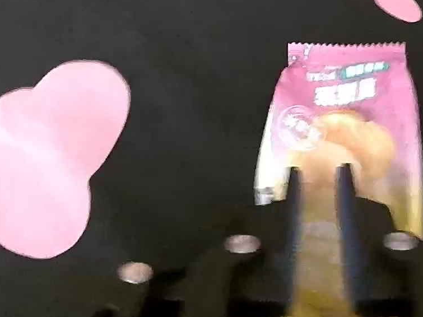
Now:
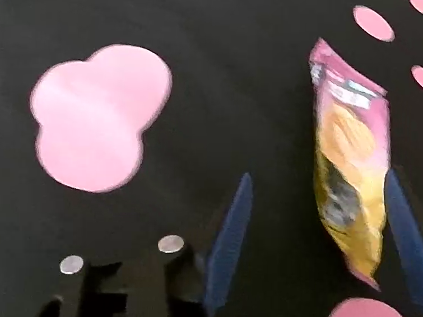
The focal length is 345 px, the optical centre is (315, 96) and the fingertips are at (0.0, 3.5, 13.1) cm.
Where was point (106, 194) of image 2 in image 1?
[51, 260]
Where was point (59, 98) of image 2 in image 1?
[1, 140]
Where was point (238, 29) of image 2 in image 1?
[219, 25]
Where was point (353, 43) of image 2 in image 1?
[372, 28]
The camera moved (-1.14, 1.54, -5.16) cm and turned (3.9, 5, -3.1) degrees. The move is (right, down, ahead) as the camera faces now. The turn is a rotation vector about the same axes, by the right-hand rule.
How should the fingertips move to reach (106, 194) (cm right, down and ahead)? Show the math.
Same point in image 1: (51, 260)
Lens distortion: too large to triangulate
Depth by eye ~ 12.2 cm
Right of the camera ~ -8.8 cm
Down from the camera ~ 4.2 cm
Offset = (right, down, depth) - fingertips = (-8.8, 4.2, 12.2) - (0.0, 3.5, 13.1) = (-8.8, 0.7, -0.9) cm
Between the fingers? no
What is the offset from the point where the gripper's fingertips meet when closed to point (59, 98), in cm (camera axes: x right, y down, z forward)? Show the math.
Same point in image 1: (1, 140)
Lens distortion: too large to triangulate
Depth by eye ~ 13.4 cm
Right of the camera ~ -12.5 cm
Down from the camera ~ 0.1 cm
Offset = (right, down, depth) - fingertips = (-12.5, 0.1, 13.4) - (0.0, 3.5, 13.1) = (-12.5, -3.4, 0.3) cm
Between the fingers? no
